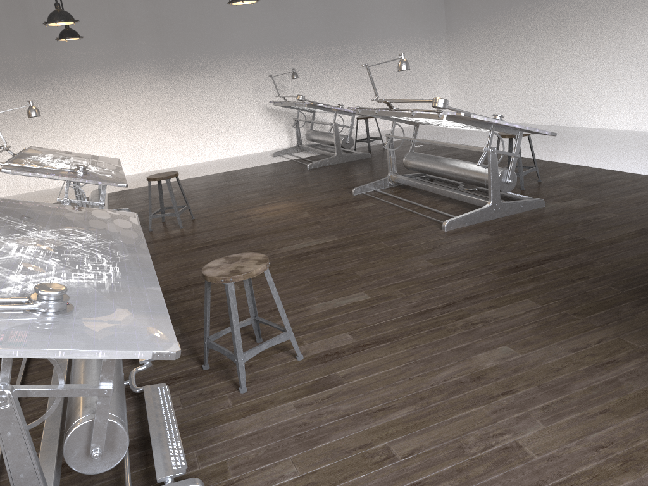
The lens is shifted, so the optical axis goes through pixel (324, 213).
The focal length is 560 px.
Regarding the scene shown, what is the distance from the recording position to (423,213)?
493 centimetres

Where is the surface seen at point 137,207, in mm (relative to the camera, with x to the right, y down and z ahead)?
(-2250, -78, 6743)

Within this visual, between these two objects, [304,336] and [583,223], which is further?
[583,223]

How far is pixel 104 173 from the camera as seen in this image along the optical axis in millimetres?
4947

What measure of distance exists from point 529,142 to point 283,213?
2.48 m

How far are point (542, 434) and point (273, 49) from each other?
29.4 feet

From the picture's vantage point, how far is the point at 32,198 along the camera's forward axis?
27.4 feet

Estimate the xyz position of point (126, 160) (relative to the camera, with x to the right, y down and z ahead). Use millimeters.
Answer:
(-3322, -895, 9414)

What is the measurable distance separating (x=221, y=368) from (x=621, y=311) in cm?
199

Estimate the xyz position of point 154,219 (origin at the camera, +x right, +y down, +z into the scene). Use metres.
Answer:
(-1.82, 0.06, 6.01)

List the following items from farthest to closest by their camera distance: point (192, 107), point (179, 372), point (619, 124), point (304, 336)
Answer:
1. point (192, 107)
2. point (619, 124)
3. point (304, 336)
4. point (179, 372)

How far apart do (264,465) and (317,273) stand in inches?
73.9

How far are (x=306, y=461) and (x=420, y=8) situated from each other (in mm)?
10274

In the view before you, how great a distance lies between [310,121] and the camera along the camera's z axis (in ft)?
31.1

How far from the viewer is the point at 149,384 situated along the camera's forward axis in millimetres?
2662

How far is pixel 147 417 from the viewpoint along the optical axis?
88.6 inches

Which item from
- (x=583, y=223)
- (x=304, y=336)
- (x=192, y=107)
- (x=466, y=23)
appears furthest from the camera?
(x=466, y=23)

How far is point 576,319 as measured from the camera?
275cm

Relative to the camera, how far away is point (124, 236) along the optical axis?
9.14 ft

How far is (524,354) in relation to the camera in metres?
2.51

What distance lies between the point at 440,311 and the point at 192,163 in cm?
754

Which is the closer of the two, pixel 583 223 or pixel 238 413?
pixel 238 413
